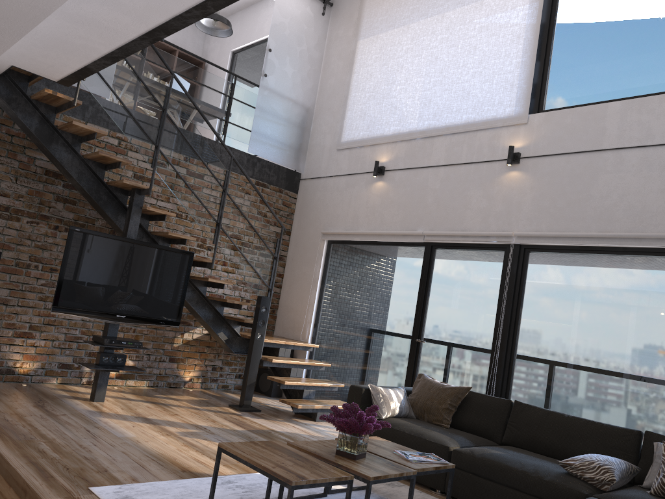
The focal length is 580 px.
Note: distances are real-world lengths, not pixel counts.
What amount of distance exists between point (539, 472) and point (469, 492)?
0.51 meters

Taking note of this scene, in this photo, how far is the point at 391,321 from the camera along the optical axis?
6312 mm

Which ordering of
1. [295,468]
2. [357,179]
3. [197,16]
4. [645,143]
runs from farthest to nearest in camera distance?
[357,179]
[645,143]
[197,16]
[295,468]

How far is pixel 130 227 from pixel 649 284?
450 centimetres

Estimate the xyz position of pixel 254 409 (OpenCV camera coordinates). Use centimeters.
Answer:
(-82, 159, 605)

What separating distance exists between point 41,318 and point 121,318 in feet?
3.38

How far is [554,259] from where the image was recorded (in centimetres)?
513

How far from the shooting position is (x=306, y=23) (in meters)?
7.72

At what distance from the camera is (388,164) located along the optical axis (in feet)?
22.0

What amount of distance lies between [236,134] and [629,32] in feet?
14.5

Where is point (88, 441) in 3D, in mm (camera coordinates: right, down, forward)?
(-1683, 1263, 3973)

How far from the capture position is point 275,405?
664cm

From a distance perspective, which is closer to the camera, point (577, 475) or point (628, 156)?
point (577, 475)

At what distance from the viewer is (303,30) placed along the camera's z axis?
768 centimetres

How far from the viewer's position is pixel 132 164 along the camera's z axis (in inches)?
245

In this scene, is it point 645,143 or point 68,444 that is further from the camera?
point 645,143

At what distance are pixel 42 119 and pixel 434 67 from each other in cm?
405

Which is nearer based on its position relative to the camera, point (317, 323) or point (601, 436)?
point (601, 436)

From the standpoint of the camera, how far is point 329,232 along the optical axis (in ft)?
23.4

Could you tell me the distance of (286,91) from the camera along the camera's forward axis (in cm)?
752

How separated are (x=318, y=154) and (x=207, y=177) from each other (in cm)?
224

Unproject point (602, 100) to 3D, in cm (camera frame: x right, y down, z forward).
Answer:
(238, -139, 506)

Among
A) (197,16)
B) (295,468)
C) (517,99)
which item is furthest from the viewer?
(517,99)
